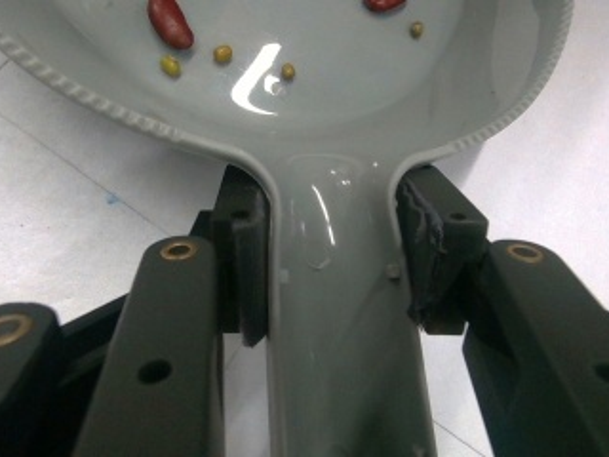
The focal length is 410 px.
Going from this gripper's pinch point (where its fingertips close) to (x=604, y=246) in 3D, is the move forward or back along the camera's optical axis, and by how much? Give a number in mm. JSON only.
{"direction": "forward", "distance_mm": 47}

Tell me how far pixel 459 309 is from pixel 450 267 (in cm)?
1.1

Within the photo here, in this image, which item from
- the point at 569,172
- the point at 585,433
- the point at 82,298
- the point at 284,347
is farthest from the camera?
the point at 569,172

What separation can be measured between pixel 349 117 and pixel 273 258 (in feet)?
0.179

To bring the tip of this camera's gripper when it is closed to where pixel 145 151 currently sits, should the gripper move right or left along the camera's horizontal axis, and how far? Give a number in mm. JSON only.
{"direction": "left", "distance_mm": 47}

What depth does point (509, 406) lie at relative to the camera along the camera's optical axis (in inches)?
2.52

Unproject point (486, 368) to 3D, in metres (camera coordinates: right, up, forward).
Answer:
(0.032, -0.025, 0.073)

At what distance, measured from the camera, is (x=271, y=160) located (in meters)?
0.096

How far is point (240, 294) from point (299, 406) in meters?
0.024

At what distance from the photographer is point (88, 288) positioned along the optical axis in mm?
103

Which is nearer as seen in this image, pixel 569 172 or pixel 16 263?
pixel 16 263

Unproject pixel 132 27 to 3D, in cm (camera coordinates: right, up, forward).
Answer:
(-4.4, 5.1, 10.3)

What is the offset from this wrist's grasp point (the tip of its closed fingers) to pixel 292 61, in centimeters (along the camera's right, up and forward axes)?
(-0.7, 4.2, 0.9)

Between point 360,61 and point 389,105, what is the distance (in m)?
0.016

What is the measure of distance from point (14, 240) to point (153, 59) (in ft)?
0.185

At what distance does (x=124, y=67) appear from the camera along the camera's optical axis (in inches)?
3.97

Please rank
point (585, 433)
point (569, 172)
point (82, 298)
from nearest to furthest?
point (585, 433), point (82, 298), point (569, 172)

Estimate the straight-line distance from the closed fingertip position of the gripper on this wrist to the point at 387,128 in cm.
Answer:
3.0

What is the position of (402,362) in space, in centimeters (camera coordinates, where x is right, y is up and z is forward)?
(1.9, -2.6, 8.0)

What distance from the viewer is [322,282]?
0.279 feet

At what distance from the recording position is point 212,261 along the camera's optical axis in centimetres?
7.1

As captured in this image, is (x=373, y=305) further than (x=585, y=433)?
Yes

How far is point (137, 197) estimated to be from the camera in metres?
0.109

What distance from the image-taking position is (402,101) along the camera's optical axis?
0.124 meters

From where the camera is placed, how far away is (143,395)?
0.157 feet

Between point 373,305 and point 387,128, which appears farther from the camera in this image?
point 387,128

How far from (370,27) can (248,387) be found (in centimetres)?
11.1
